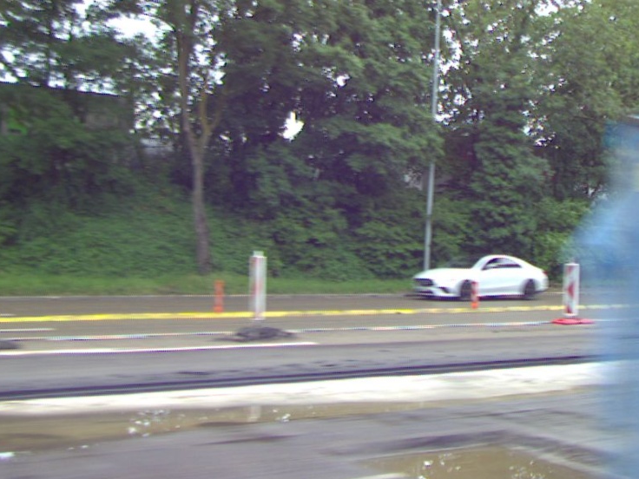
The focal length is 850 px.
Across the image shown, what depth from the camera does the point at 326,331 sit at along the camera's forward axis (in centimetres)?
1437

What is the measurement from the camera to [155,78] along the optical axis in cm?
3671

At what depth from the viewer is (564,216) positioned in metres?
35.2

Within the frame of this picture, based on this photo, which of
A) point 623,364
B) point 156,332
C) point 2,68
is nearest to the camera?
point 623,364

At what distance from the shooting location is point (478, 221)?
32567 millimetres

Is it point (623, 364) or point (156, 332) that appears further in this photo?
point (156, 332)

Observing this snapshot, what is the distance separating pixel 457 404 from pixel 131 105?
23.2m

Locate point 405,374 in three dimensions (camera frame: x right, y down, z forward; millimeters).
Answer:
(1040, 1591, 10468)

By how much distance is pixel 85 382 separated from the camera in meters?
8.77

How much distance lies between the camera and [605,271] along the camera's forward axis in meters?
3.17

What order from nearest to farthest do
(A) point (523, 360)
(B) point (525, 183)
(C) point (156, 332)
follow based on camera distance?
(A) point (523, 360) → (C) point (156, 332) → (B) point (525, 183)

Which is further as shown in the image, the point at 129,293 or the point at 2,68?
the point at 2,68

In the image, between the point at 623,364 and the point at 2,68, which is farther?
the point at 2,68

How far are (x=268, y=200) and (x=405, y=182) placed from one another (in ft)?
33.0

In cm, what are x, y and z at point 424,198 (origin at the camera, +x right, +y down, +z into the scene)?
(376, -142, 3073)

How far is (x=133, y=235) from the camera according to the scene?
25.6 m

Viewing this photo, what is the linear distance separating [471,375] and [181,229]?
1695 centimetres

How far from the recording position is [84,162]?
83.2 ft

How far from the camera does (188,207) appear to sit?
2820cm

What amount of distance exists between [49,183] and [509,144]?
646 inches

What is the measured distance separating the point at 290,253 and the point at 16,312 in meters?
13.5

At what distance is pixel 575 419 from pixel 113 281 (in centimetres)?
1705

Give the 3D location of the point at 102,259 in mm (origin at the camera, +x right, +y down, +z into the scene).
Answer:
(-6265, 562, 24579)
